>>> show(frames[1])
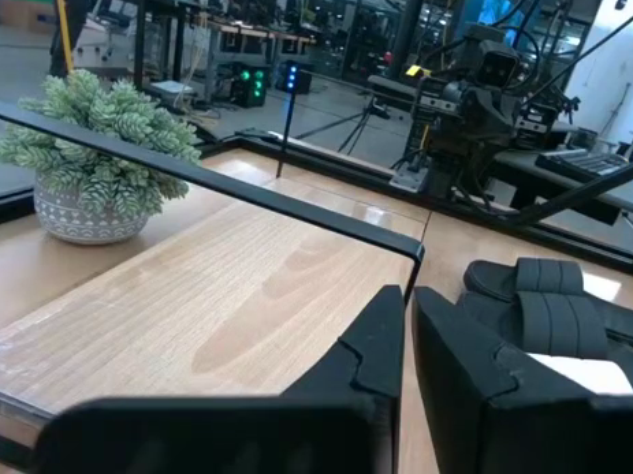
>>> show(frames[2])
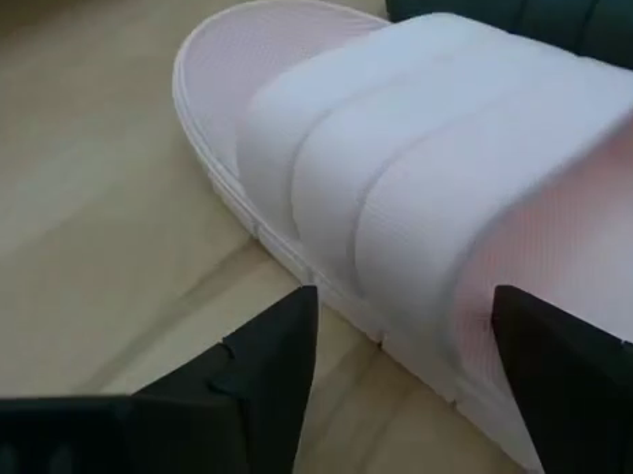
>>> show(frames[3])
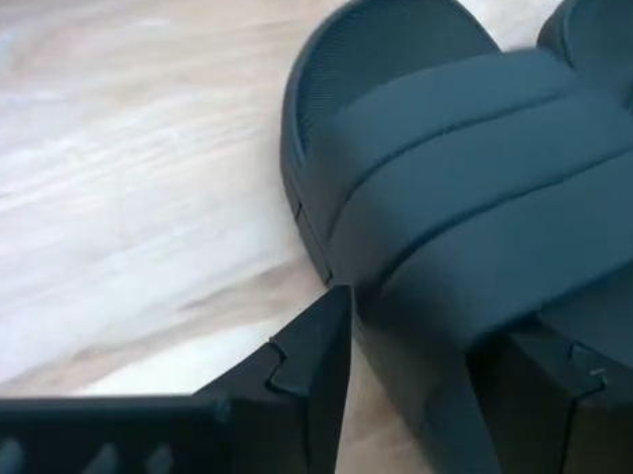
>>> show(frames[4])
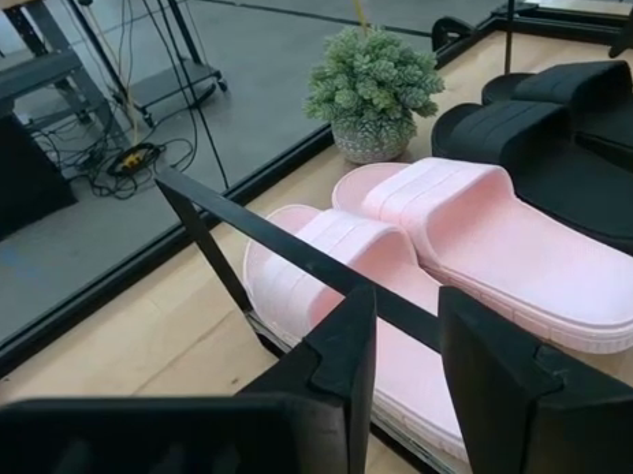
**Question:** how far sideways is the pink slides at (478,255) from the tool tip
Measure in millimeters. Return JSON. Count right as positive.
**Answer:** {"right_mm": 63}

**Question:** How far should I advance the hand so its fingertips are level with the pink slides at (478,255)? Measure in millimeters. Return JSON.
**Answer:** {"estimate_mm": 185}

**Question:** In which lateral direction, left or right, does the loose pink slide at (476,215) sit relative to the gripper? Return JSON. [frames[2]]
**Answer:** {"estimate": "right"}

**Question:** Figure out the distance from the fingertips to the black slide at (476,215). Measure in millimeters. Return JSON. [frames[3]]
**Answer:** {"estimate_mm": 30}

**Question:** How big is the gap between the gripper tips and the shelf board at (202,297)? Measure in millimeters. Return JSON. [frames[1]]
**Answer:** {"estimate_mm": 237}

